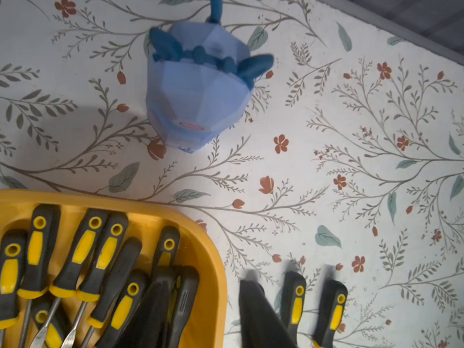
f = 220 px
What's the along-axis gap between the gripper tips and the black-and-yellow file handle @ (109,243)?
approximately 61 millimeters
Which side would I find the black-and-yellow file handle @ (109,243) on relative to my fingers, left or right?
left
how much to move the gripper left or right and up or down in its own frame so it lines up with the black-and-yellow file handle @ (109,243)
67 millimeters left and 34 millimeters down
